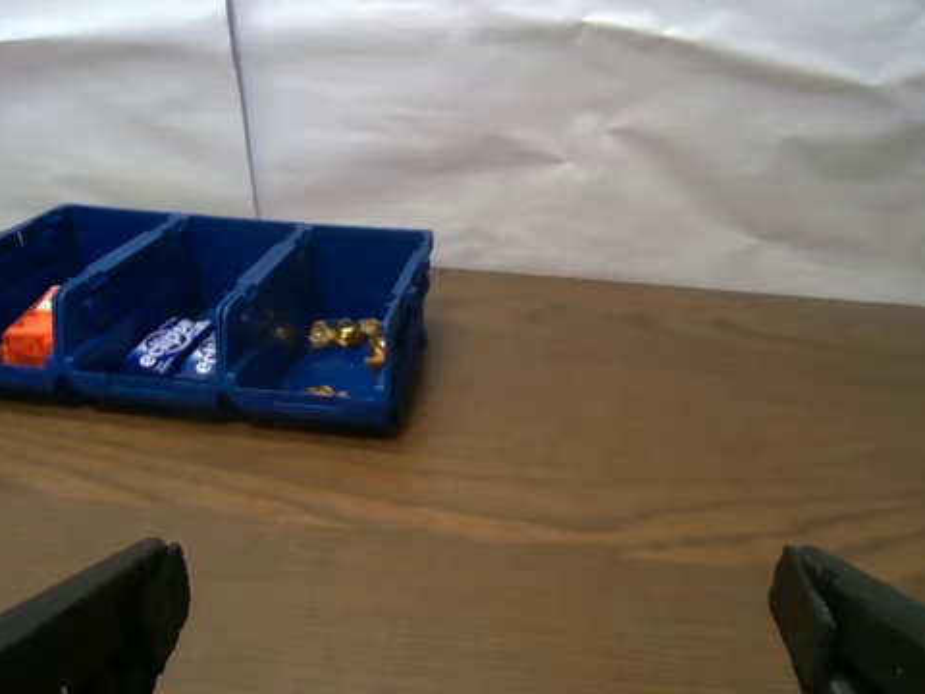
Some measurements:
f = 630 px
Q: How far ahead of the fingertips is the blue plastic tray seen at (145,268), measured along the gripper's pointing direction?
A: 331 mm
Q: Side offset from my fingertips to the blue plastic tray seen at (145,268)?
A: left by 241 mm
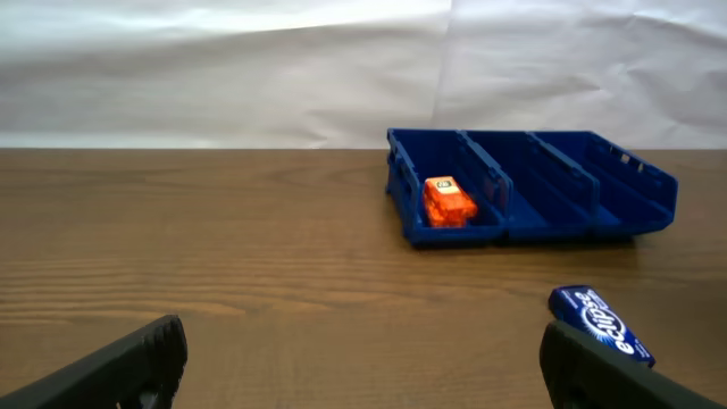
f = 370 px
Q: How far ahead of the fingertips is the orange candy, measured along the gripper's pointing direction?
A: 290 mm
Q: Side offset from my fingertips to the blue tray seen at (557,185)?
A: right by 218 mm
